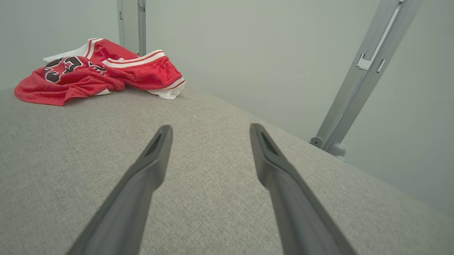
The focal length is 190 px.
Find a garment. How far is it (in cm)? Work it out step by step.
Location: (92, 70)
Endpoints: (31, 74), (173, 66)
Span in pixels = √((173 - 31)² + (74 - 66)²) = 142 px
Physical span ≈ 29.2 cm
Distance = focal length × physical span / span in pixels = 190 × 29.2 / 142 = 39.1 cm
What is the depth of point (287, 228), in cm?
6.5
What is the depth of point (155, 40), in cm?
101.5
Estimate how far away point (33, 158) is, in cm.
23.2
